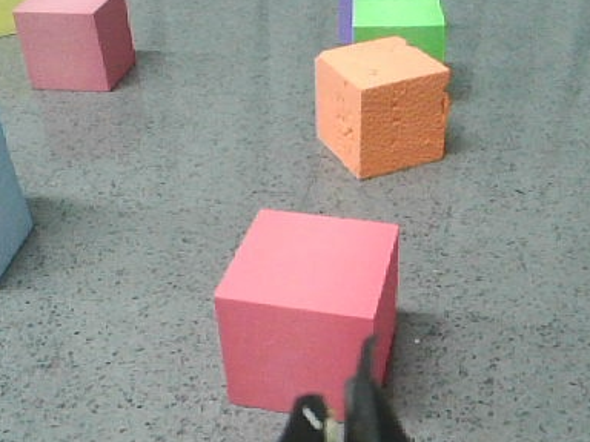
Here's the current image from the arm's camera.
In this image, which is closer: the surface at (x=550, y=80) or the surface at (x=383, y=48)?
The surface at (x=383, y=48).
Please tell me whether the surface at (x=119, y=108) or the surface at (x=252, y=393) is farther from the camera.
The surface at (x=119, y=108).
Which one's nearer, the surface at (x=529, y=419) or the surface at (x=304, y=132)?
The surface at (x=529, y=419).
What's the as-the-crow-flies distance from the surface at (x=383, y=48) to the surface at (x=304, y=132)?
3.1 in.
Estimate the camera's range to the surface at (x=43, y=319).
14.5 in.
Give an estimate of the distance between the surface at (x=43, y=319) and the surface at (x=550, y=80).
15.7 in.
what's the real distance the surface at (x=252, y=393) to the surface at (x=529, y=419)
4.4 in.
